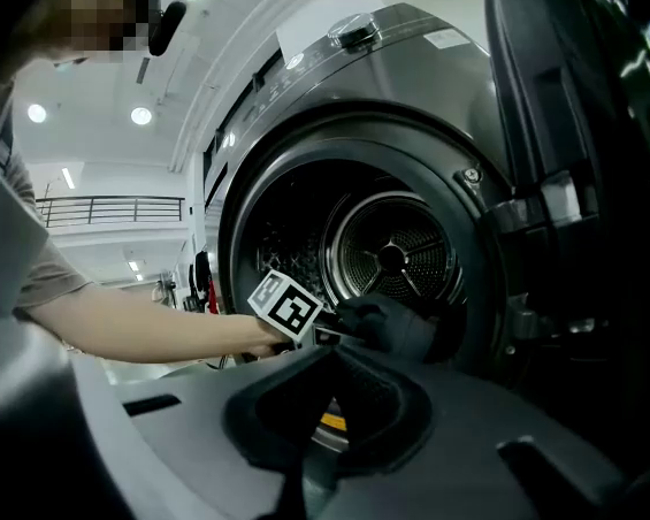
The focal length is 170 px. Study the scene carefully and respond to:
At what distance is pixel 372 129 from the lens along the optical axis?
5.52 inches

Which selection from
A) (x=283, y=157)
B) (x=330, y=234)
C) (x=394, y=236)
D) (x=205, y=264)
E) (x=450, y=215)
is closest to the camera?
(x=450, y=215)

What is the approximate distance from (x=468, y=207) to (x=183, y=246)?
19.714 feet

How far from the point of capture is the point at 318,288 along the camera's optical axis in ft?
2.205

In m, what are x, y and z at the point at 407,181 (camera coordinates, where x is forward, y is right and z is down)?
(0.130, 0.070, -0.067)

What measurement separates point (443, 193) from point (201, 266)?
340.8 centimetres

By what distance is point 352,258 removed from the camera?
69.4 centimetres

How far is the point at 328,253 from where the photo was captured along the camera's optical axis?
0.715 m

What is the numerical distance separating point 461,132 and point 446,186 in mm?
44

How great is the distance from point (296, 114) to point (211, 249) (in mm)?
331

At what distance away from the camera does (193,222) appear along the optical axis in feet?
11.686

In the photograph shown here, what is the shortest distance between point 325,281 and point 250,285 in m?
0.392

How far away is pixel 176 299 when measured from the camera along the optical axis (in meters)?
3.427

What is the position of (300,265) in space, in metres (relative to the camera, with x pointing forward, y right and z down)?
(0.624, -0.088, 0.019)

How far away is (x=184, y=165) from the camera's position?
13.401 feet

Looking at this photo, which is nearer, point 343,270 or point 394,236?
point 394,236

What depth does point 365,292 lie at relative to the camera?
26.29 inches

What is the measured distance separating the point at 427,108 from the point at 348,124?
0.082 metres

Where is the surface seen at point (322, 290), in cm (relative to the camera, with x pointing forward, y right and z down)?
(68.6, -1.0, 12.2)

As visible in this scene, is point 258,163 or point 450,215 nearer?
point 450,215

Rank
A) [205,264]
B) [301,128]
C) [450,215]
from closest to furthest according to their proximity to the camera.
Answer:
1. [450,215]
2. [301,128]
3. [205,264]

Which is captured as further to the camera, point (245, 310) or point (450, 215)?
point (245, 310)

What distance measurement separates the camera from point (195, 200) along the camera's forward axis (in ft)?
11.789
